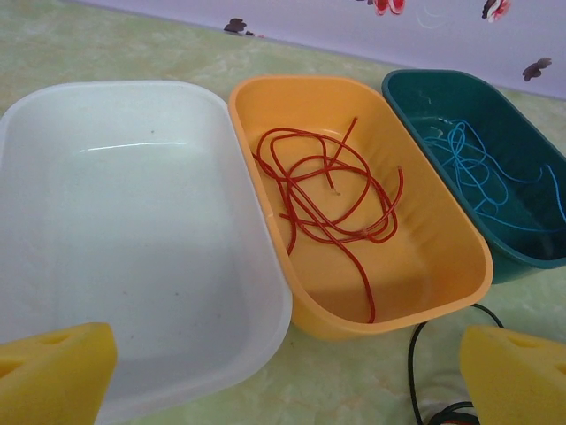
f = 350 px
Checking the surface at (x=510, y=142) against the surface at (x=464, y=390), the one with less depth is the surface at (x=464, y=390).
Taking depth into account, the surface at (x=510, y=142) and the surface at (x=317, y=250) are 270 millimetres apart.
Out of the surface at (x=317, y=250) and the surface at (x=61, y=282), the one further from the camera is the surface at (x=317, y=250).
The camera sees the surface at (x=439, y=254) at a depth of 295 millimetres.
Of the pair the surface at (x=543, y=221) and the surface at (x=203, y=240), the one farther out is the surface at (x=543, y=221).
